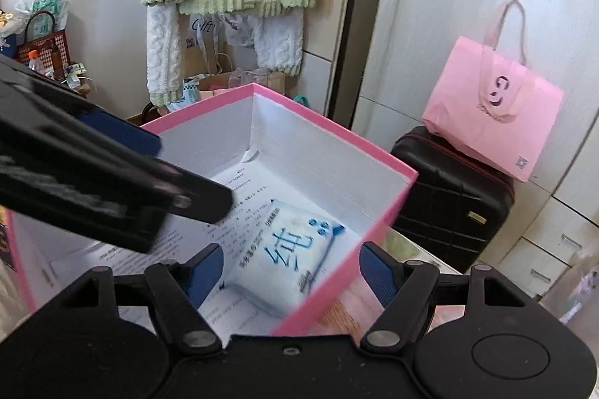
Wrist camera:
Q: how wide the pack at (281, 251) is, in mm?
A: 70
Q: what is distance of the box at (326, 124) to the camera
Answer in mm.
A: 293
Q: Give me the range from the camera to the pack at (281, 251). Answer in mm.
A: 282
